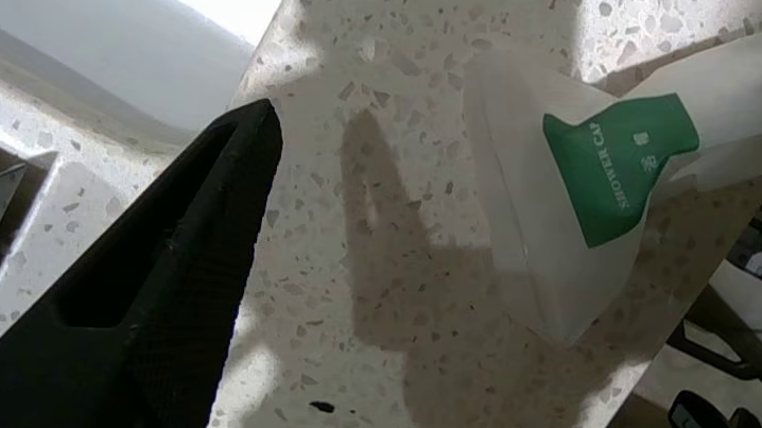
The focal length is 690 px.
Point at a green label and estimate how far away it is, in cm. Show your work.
Position in the image: (610, 149)
Endpoints: (564, 183), (696, 131)
Size in pixels = √((696 − 564)² + (183 − 131)²) = 142 px
Physical size ≈ 2.6 cm
Depth = focal length × physical size / size in pixels = 690 × 2.6 / 142 = 12.6 cm
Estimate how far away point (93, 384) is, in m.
0.073
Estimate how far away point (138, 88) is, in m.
0.197
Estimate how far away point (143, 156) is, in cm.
16.9
